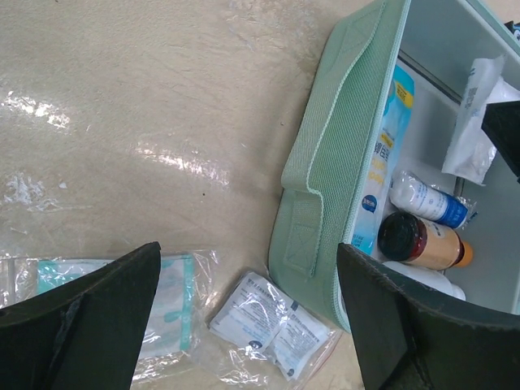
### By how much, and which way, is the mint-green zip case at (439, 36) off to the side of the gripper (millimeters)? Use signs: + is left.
-156

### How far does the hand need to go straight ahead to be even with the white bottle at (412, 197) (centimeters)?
10.6

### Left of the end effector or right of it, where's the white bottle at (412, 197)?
right

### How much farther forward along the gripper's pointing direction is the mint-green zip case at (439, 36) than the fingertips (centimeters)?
19.3

